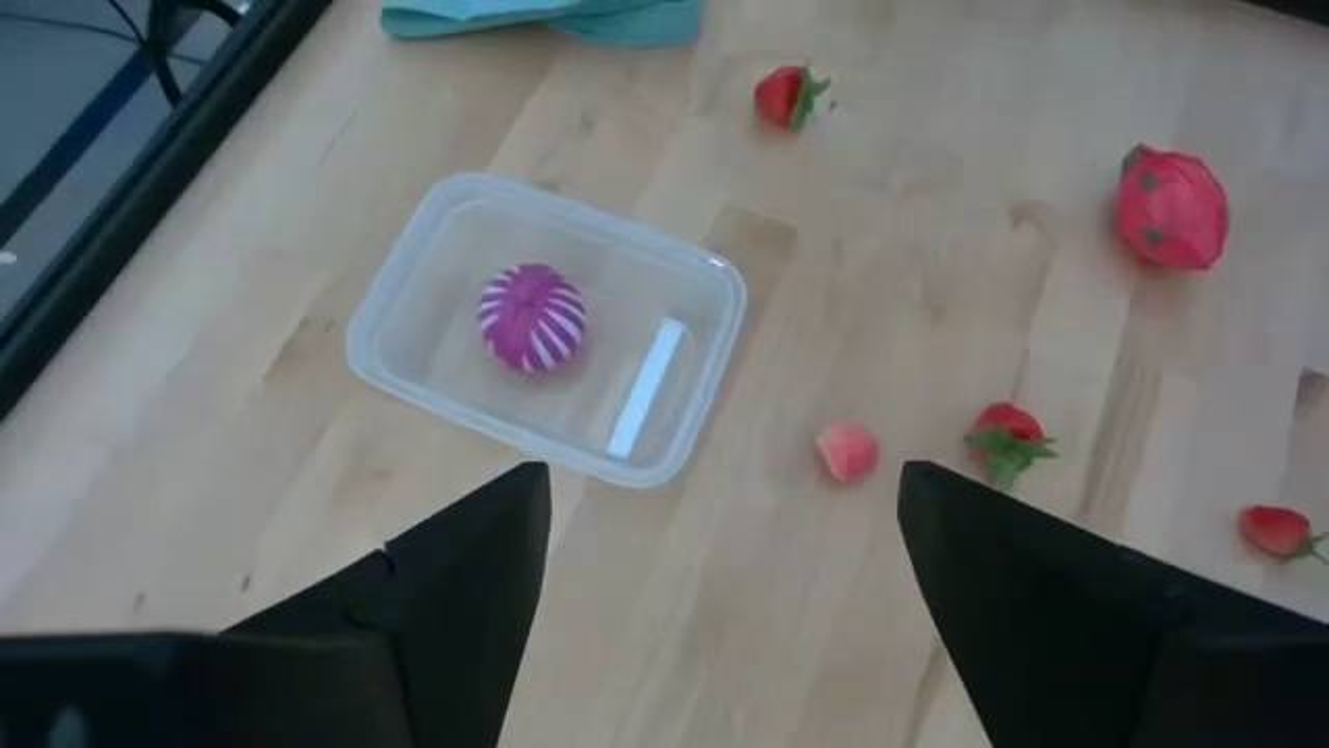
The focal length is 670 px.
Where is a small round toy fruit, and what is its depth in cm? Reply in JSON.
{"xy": [1170, 190], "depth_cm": 36.0}
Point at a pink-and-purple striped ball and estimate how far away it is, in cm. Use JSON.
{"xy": [532, 310], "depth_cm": 33.1}
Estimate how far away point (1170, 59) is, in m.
0.434
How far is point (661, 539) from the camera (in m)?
0.340
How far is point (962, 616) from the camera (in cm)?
8.8
